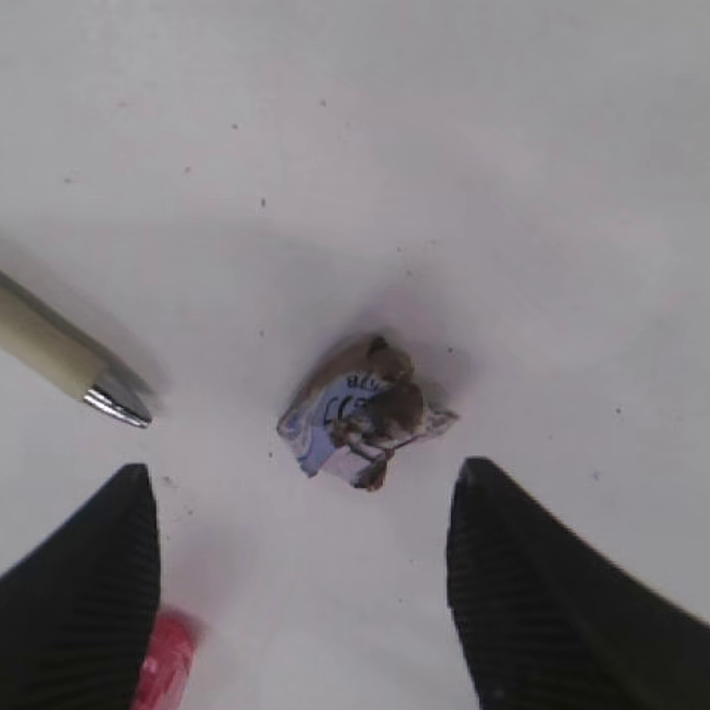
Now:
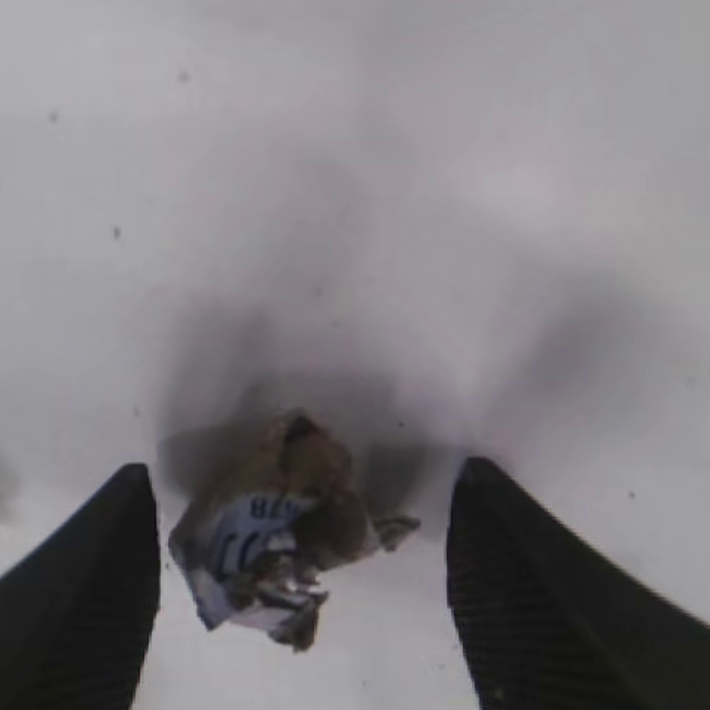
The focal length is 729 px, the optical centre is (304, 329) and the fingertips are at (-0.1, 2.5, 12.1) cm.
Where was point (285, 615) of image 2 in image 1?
[363, 465]
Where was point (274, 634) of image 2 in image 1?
[353, 483]
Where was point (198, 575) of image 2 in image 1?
[305, 434]
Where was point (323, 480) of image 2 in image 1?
[395, 373]
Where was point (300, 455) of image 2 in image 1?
[380, 356]
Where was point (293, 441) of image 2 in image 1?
[375, 350]
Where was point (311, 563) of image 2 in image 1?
[384, 432]
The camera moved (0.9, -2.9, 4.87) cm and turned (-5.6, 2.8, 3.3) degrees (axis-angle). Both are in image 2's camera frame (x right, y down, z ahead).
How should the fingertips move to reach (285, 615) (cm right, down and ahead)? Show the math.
Match in image 1: (363, 465)
Lens distortion: small
With the camera's turn undone = (363, 465) rotated by (5.6, -2.8, -3.3) degrees = (332, 390)
Disparity in y = 390 − 615 = -225 px
Pixels from centre = 390 − 329 = 61 px
Depth = (focal length × move down − pixels from centre × move ahead) ÷ disparity = (729 × (-2.9) − 61 × 4.87) ÷ (-225) = (-2114.1 − 297.07) ÷ (-225) = -2411.17 ÷ (-225) = 10.7 cm
Right of the camera = (x − centre x) × depth ÷ focal length = (285 − 304) × 10.7 ÷ 729 = -0.3 cm
Down from the camera = (y − centre y) × depth ÷ focal length = (615 − 329) × 10.7 ÷ 729 = 4.2 cm
From the fingertips = (right, down, depth) − fingertips = (-0.3, 4.2, 10.7) − (-0.1, 2.5, 12.1) = (-0.2, 1.7, -1.4) cm
If I closed now, would that point be between the fingertips? yes
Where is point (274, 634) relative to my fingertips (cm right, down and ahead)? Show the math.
Match in image 1: (353, 483)
Lens distortion: small
With the camera's turn undone = (353, 483) rotated by (5.6, -2.8, -3.3) degrees = (323, 408)
Disparity in y = 408 − 634 = -226 px
Pixels from centre = 408 − 329 = 79 px
Depth = (focal length × move down − pixels from centre × move ahead) ÷ disparity = (729 × (-2.9) − 79 × 4.87) ÷ (-226) = (-2114.1 − 384.73) ÷ (-226) = -2498.83 ÷ (-226) = 11.1 cm
Right of the camera = (x − centre x) × depth ÷ focal length = (274 − 304) × 11.1 ÷ 729 = -0.5 cm
Down from the camera = (y − centre y) × depth ÷ focal length = (634 − 329) × 11.1 ÷ 729 = 4.6 cm
From the fingertips = (right, down, depth) − fingertips = (-0.5, 4.6, 11.1) − (-0.1, 2.5, 12.1) = (-0.4, 2.1, -1.0) cm
If I closed now, would that point be between the fingertips? maybe
